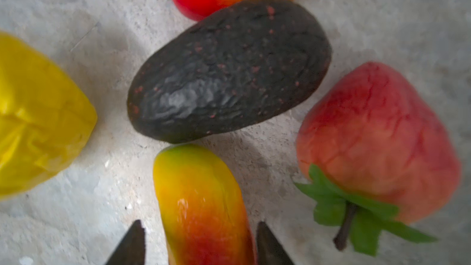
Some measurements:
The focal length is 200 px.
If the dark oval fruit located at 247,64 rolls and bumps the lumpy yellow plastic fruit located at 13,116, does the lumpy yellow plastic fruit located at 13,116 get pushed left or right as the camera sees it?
left

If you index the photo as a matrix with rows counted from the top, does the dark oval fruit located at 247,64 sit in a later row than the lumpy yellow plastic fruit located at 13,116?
no

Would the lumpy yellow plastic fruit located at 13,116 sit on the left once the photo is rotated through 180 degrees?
no

